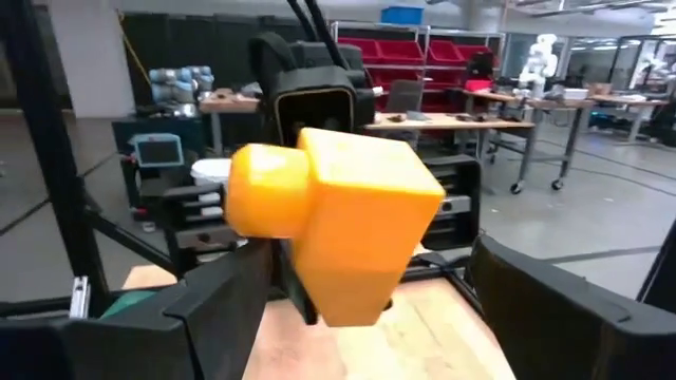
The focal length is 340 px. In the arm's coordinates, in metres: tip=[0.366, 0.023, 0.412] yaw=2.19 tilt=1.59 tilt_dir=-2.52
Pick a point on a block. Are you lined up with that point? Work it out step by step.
Block: at (349, 228)
Where the gripper would land if it went straight down: (371, 249)
Error right in the image ≈ -0.008 m
Error up in the image ≈ -0.001 m
Image right, in the arm's axes = (cos(yaw), sin(yaw)) = (cos(2.19), sin(2.19)) = (-0.580, 0.814)
Image up, in the arm's axes = (-sin(yaw), cos(yaw)) = (-0.814, -0.580)
Move = error right × image right + error up × image up = -0.008 × (-0.580, 0.814) + (-0.001) × (-0.814, -0.580) = (0.005, -0.006) m
Goal = tip + move = (0.366, 0.023) + (0.005, -0.006) = (0.371, 0.017) m
Length of the move = √(0.005² + (-0.006)²) = 0.008 m
Lined up (within 0.02 m)? 0.008 < 0.02, so yes
